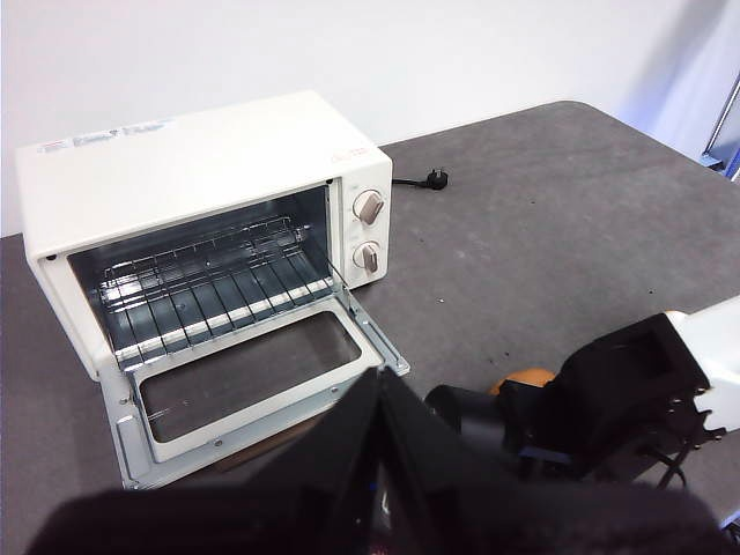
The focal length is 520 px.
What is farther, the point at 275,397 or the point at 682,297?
the point at 682,297

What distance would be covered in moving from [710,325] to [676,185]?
704mm

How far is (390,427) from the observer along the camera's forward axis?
10.1 centimetres

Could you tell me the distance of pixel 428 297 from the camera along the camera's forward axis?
70.8 centimetres

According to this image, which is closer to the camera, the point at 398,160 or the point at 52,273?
the point at 52,273

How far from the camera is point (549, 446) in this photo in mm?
365

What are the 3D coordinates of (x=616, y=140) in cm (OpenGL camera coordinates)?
(47.6, 27.6, -105.6)

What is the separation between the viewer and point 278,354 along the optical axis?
2.065 feet

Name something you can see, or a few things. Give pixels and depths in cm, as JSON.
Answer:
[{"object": "open oven", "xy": [221, 231], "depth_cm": 71.3}]

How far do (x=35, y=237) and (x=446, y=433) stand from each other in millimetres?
481

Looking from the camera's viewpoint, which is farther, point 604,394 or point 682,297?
point 682,297

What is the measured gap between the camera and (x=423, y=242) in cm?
79.6

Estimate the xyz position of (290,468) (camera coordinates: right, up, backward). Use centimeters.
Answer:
(-1.4, -3.0, -8.3)

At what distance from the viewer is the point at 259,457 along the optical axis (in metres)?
0.534

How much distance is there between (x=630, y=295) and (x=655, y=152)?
0.445 meters

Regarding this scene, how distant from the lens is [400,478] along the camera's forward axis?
92 millimetres

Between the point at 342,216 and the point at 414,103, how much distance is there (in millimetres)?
511

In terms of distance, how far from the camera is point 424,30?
0.922 m
